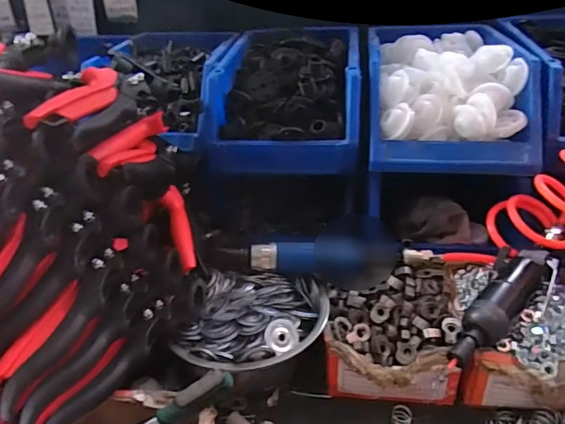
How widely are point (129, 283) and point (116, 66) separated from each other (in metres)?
0.255

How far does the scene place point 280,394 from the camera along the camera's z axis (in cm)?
49.9

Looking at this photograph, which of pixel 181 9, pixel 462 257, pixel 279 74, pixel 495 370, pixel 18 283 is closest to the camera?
pixel 18 283

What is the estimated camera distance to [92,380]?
0.397m

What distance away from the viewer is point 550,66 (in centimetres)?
56.3

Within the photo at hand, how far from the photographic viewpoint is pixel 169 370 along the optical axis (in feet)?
1.680

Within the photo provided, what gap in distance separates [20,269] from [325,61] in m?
0.469

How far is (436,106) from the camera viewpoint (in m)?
0.577

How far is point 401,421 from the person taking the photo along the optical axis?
0.461m

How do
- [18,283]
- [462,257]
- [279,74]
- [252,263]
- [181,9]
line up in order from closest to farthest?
1. [18,283]
2. [252,263]
3. [462,257]
4. [279,74]
5. [181,9]

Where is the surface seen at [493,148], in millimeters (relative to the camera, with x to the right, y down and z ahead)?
(254, -77, 568)

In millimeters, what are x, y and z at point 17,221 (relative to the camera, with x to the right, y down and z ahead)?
(-232, 9, 398)

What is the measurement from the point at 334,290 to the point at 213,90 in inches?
11.92

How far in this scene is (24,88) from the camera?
429 millimetres

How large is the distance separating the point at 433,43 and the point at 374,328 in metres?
0.499

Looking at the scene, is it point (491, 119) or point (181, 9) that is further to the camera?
point (181, 9)

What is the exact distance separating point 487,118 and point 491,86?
0.053 metres

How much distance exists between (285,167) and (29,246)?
1.072ft

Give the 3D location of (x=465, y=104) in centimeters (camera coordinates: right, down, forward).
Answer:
(22.5, -13.2, 58.0)

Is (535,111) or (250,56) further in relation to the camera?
(250,56)

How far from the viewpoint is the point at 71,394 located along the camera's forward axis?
0.387 m

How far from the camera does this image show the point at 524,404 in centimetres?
45.7

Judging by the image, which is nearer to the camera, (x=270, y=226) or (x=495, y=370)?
(x=495, y=370)
